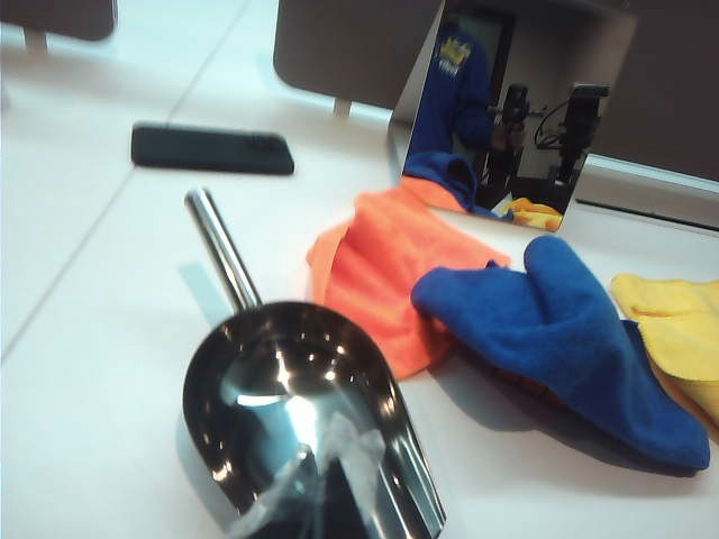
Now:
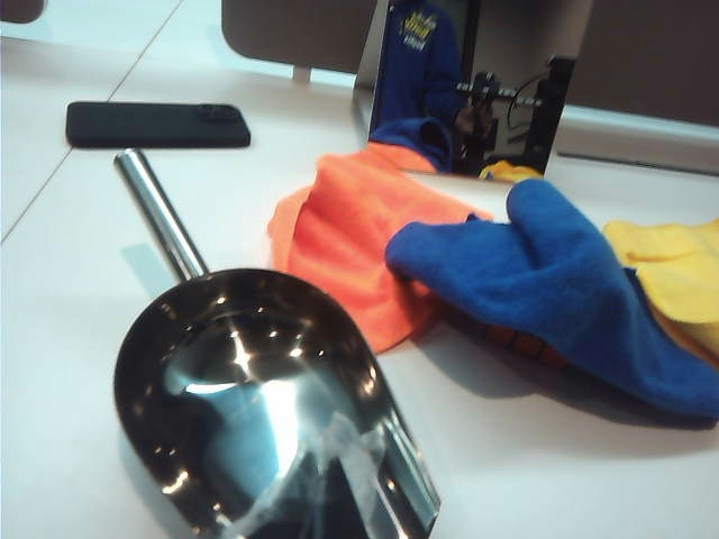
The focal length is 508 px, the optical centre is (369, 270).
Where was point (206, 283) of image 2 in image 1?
[259, 312]
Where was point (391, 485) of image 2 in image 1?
[405, 497]
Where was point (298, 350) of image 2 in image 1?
[331, 374]
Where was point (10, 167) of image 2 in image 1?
[83, 182]
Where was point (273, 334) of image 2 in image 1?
[311, 358]
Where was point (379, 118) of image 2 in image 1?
[412, 159]
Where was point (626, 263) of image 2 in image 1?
[630, 316]
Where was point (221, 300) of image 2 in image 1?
[269, 325]
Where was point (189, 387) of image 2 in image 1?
[239, 399]
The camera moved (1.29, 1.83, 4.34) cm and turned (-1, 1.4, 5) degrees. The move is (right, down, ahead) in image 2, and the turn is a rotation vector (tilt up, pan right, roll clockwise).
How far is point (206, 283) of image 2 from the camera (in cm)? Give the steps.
In image 1: (259, 312)
Lens distortion: small
With the camera's turn undone = (259, 312) rotated by (1, -1.4, -5) degrees = (250, 313)
Shift in x = 250 − 206 = 44 px
Pixels from centre = 250 − 369 = -119 px
Depth = (focal length × move right − pixels from centre × move ahead) / shift = (508 × 1.29 − (-119) × 4.34) / 44 = (655.32 − (-516.46)) / 44 = 1171.78 / 44 = 26.6 cm
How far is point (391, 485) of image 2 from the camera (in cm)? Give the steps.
In image 1: (405, 497)
Lens distortion: small
With the camera's turn undone = (405, 497) rotated by (1, -1.4, -5) degrees = (411, 483)
Shift in x = 411 − 391 = 20 px
Pixels from centre = 411 − 369 = 42 px
Depth = (focal length × move right − pixels from centre × move ahead) / shift = (508 × 1.29 − 42 × 4.34) / 20 = (655.32 − 182.28) / 20 = 473.04 / 20 = 23.7 cm
